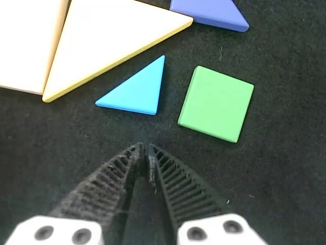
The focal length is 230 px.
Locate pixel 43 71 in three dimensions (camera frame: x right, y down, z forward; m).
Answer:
(-0.064, -0.026, 0.127)

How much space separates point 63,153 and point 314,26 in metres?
0.17

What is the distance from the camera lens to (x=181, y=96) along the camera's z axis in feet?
0.45

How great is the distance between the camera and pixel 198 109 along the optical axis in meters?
0.13

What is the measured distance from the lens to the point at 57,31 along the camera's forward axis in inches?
5.17

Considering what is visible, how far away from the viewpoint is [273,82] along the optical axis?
5.63 inches

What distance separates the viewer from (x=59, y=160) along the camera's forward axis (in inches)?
5.08

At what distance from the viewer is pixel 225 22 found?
13.7 cm

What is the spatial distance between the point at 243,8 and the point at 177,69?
5.7 cm

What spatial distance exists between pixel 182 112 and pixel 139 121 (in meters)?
0.03

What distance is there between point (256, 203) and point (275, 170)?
0.076 feet

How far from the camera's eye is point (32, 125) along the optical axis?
0.424 ft

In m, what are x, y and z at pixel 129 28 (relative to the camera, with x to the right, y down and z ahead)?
(-0.017, -0.052, 0.134)

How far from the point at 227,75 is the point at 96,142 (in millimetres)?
84

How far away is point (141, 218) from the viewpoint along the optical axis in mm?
131

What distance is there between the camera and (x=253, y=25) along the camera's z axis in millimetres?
144

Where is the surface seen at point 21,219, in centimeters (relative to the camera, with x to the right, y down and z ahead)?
(-7.5, 5.4, 12.5)

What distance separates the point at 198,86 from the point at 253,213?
8.1 centimetres
